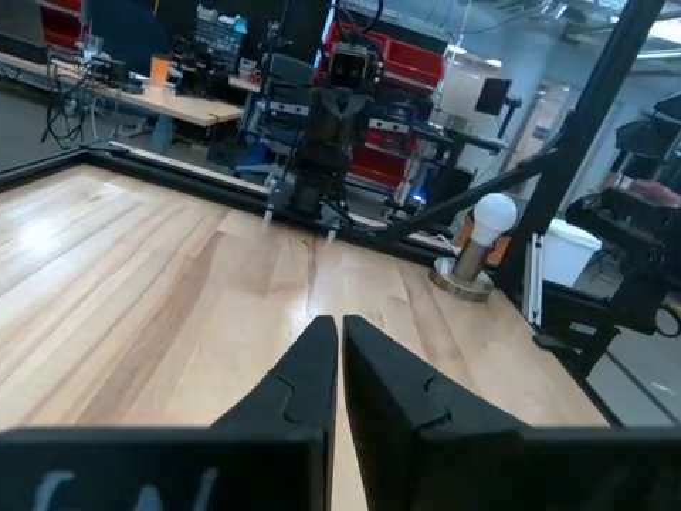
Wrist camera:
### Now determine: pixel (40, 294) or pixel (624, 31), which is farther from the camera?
pixel (624, 31)

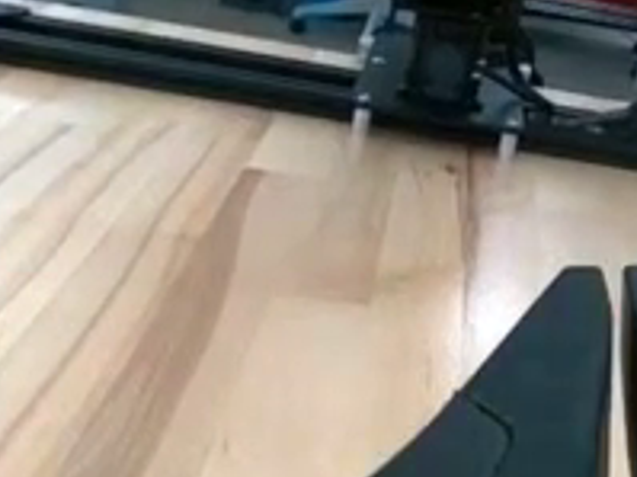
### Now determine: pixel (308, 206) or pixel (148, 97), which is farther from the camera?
pixel (148, 97)

